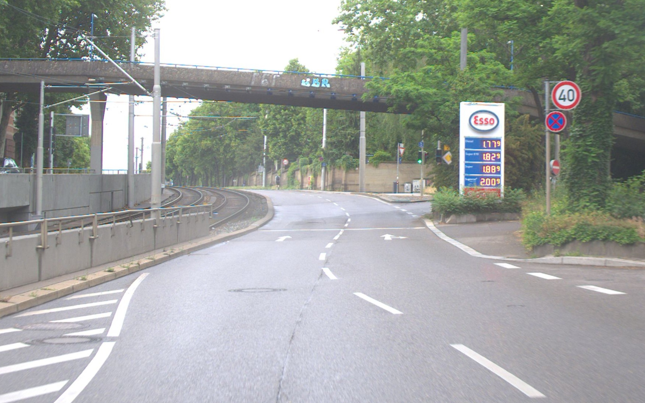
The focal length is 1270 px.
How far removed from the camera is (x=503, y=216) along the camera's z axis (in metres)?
49.7

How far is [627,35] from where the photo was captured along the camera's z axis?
2410 cm

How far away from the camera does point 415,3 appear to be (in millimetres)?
62802

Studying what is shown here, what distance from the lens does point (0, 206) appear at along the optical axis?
44012 mm

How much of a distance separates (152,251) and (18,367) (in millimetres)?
15995

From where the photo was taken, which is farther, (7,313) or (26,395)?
(7,313)

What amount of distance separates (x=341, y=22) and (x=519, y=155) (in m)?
15.2

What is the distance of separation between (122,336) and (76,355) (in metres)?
1.37

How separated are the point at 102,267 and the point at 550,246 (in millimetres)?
8723

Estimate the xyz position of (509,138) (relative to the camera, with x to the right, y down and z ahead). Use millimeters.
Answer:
(7461, -2500, 50831)

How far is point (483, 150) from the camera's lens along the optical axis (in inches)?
1996

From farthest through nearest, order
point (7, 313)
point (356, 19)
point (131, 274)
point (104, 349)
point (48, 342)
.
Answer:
point (356, 19)
point (131, 274)
point (7, 313)
point (48, 342)
point (104, 349)

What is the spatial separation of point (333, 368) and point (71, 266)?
10081 mm

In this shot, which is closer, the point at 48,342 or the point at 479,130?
the point at 48,342

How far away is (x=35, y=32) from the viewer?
72.5 meters

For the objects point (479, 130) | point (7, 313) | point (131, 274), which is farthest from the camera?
point (479, 130)

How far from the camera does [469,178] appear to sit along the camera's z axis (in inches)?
2048

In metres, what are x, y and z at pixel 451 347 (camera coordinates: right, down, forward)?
(1.21, 1.35, 11.87)

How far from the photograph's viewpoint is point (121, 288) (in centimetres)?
1958

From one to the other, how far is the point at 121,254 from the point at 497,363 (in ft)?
46.0

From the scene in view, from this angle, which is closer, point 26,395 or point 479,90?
point 26,395

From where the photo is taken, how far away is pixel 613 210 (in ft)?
86.2

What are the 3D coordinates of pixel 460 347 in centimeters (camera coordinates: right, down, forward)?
(129, 136, 1189)
